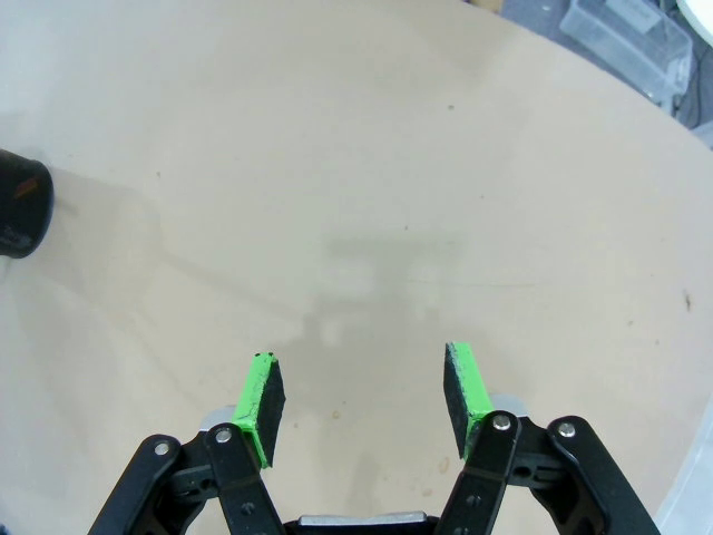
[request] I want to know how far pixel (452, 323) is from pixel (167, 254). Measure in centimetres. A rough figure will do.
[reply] 19
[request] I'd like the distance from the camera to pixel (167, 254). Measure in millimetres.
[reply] 240
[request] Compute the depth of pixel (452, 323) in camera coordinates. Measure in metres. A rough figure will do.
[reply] 0.24
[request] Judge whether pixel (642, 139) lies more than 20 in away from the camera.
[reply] No
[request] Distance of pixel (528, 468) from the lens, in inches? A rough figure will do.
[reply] 4
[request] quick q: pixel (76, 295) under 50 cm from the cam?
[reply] Yes
